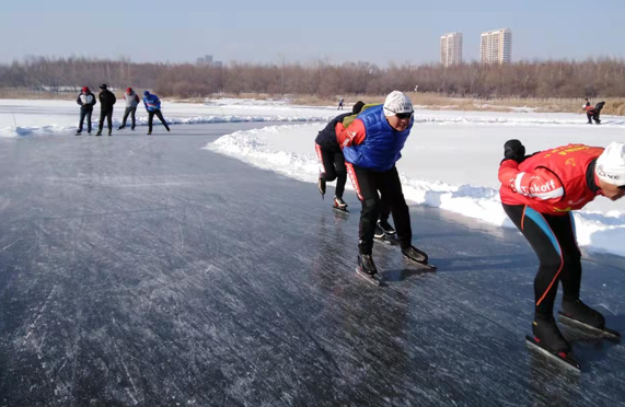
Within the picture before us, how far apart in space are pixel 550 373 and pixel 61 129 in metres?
20.6

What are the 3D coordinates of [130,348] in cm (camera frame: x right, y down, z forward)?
(-107, 85, 337)

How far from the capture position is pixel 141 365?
124 inches

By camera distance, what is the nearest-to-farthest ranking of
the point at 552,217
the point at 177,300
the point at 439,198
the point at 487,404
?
the point at 487,404
the point at 552,217
the point at 177,300
the point at 439,198

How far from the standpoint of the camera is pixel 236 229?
20.8 feet

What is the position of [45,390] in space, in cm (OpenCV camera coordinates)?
(-134, 94, 290)

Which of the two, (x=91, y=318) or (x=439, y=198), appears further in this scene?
(x=439, y=198)

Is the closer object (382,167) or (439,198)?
(382,167)

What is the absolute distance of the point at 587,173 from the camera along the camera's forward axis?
115 inches

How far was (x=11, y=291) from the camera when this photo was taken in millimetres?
4319

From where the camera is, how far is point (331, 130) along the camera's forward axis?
23.7 feet

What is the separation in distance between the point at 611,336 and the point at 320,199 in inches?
199

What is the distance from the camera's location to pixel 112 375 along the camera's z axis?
3.04m

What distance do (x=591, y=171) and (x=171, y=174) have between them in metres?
8.56

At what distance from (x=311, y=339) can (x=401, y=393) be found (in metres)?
0.78

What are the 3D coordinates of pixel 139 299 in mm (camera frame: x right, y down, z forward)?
(-1265, 699, 4181)

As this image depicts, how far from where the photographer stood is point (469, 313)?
3896mm

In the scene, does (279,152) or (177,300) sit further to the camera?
(279,152)

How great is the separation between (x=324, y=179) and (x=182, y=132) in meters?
14.9

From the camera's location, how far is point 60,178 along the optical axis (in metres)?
9.74

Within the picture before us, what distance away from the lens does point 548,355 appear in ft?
10.6

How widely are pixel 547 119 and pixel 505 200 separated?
1337 inches

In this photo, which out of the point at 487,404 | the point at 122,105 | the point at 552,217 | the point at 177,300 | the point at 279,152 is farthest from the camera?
the point at 122,105
